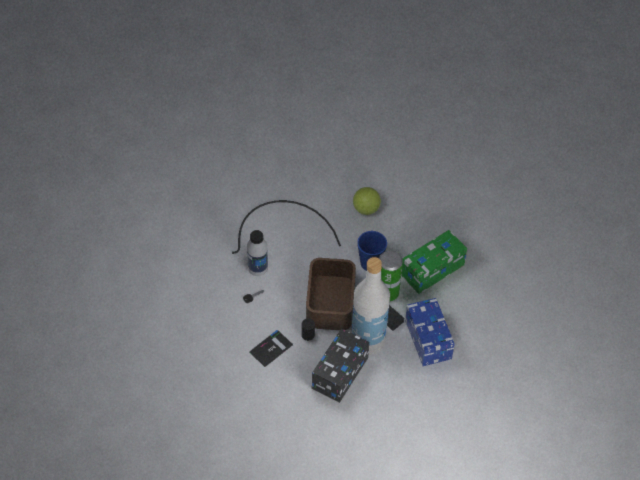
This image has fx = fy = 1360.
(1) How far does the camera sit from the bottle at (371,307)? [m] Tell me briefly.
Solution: Roughly 2.86 m from the viewpoint.
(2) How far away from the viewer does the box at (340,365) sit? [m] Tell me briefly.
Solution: The camera is 2.91 m from the box at (340,365).
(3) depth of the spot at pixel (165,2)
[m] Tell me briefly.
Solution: The camera is 3.64 m from the spot at pixel (165,2).
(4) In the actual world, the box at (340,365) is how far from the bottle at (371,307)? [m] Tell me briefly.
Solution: About 0.15 m, straight-line.
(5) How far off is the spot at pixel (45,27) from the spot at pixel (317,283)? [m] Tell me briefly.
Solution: Best guess: 1.08 m.
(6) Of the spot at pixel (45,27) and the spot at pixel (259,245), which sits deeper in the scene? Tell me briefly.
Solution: The spot at pixel (45,27) is further.
